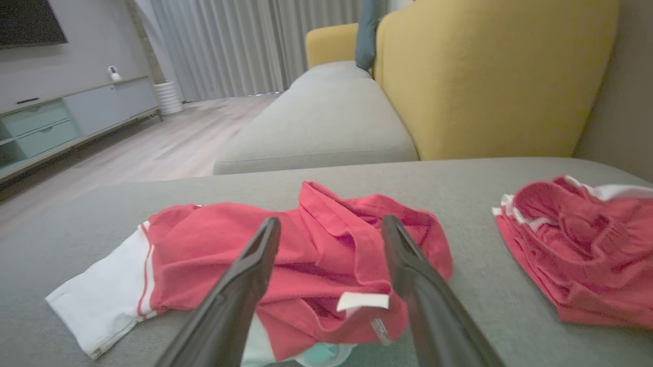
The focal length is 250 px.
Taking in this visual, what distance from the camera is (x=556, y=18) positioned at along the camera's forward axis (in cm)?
39.6

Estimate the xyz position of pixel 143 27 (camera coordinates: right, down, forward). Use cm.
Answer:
(-208.8, -201.2, 274.8)

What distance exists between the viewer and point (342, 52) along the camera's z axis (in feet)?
8.205

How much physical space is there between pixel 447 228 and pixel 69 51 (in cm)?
344.3

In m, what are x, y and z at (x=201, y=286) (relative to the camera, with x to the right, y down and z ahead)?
(-0.101, 0.066, 0.202)

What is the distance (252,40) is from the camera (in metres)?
3.312

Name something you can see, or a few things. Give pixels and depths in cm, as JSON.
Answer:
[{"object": "garment", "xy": [215, 245], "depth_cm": 21.8}, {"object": "small white tag", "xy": [362, 300], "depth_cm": 13.8}]

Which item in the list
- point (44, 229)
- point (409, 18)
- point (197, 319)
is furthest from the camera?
point (409, 18)

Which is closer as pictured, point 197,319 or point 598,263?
point 197,319

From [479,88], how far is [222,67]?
3942mm

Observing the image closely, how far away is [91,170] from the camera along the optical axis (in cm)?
176.2

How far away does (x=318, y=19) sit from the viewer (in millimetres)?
3153

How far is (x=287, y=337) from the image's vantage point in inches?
6.67

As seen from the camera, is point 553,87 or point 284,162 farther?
point 284,162

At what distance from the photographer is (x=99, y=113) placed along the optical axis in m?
2.110

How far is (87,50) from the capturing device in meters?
2.332

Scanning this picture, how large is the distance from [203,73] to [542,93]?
13.717 feet

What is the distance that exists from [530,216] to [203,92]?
4387mm
